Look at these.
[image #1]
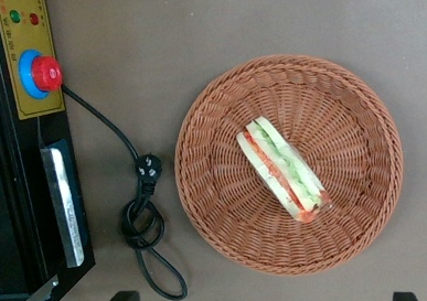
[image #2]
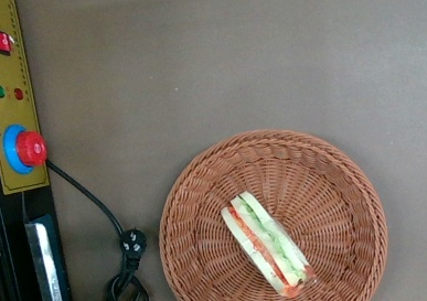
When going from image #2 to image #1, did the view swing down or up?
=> down
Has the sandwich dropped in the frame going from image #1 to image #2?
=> yes
